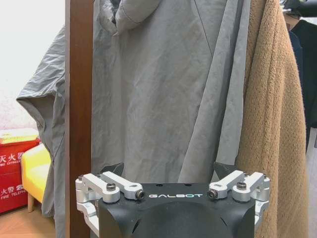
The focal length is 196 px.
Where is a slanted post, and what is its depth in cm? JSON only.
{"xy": [80, 119], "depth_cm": 32.4}
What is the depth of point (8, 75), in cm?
142.1
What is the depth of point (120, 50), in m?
0.365
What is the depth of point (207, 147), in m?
0.230
